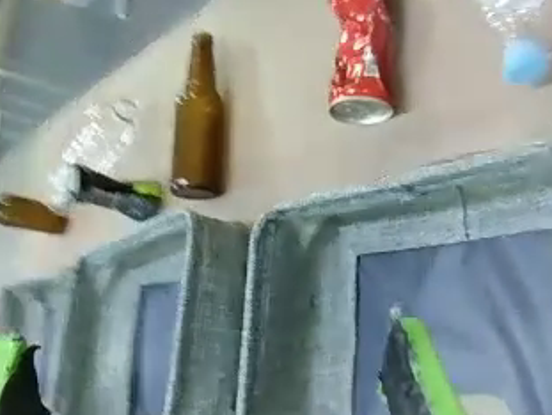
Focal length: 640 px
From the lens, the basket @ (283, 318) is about 0.500 m away.
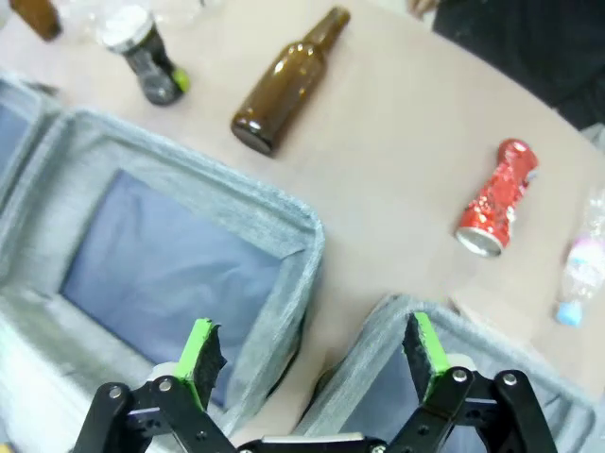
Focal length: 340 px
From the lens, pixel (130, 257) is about 0.335 m away.
